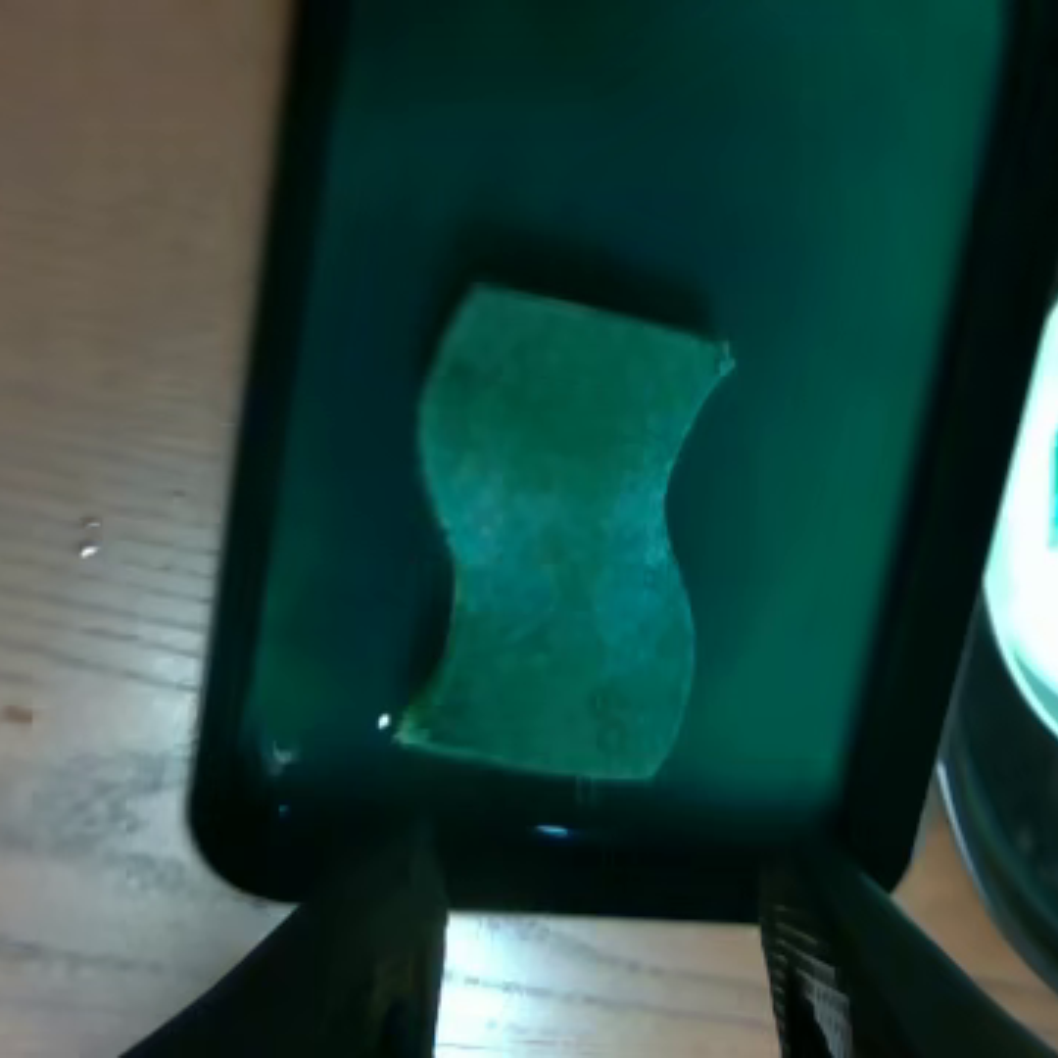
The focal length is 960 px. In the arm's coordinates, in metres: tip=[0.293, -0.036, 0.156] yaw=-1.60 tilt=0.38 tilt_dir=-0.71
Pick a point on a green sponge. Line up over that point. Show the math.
Green sponge: at (568, 383)
Going straight down, the gripper lands at: (455, 573)
Offset right in the image ~ 0.027 m
Offset up in the image ~ 0.046 m
Image right, in the arm's axes = (cos(yaw), sin(yaw)) = (cos(-1.60), sin(-1.60)) = (-0.029, -1.000)
Image up, in the arm's axes = (-sin(yaw), cos(yaw)) = (1.000, -0.029)
Move = offset right * image right + offset up * image up = 0.027 * (-0.029, -1.000) + 0.046 * (1.000, -0.029) = (0.045, -0.028) m
New position = tip + move = (0.293, -0.036) + (0.045, -0.028) = (0.338, -0.064) m
Length of the move = sqrt(0.045**2 + (-0.028)**2) = 0.053 m
Lined up before the move (within 0.02 m)? 0.053 >= 0.02, so no
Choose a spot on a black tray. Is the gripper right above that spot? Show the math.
Black tray: at (768, 174)
Going straight down, the gripper lands at: (455, 573)
Offset right in the image ~ 0.086 m
Offset up in the image ~ 0.102 m
Image right, in the arm's axes = (cos(yaw), sin(yaw)) = (cos(-1.60), sin(-1.60)) = (-0.029, -1.000)
Image up, in the arm's axes = (-sin(yaw), cos(yaw)) = (1.000, -0.029)
Move = offset right * image right + offset up * image up = 0.086 * (-0.029, -1.000) + 0.102 * (1.000, -0.029) = (0.100, -0.089) m
New position = tip + move = (0.293, -0.036) + (0.100, -0.089) = (0.393, -0.125) m
Length of the move = sqrt(0.100**2 + (-0.089)**2) = 0.134 m
Lined up (within 0.02 m)? 0.134 >= 0.02, so no
